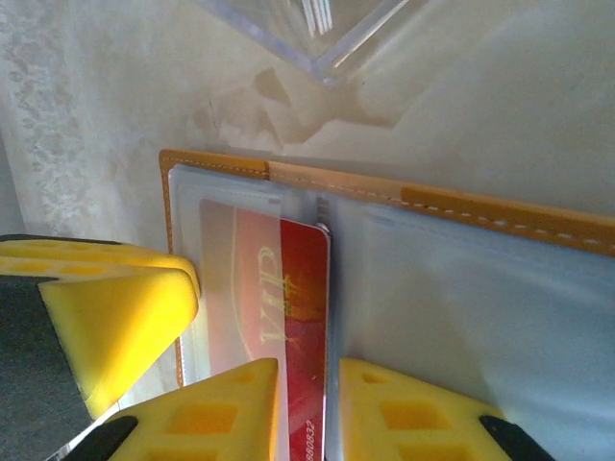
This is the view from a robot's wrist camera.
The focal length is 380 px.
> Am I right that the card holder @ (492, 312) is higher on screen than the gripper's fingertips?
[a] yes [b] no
a
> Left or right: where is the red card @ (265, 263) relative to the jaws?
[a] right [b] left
b
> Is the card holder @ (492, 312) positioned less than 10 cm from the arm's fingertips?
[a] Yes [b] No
a
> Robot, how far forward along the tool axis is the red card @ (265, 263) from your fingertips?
2.1 cm
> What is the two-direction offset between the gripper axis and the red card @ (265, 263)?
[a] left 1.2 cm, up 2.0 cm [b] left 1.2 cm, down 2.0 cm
a
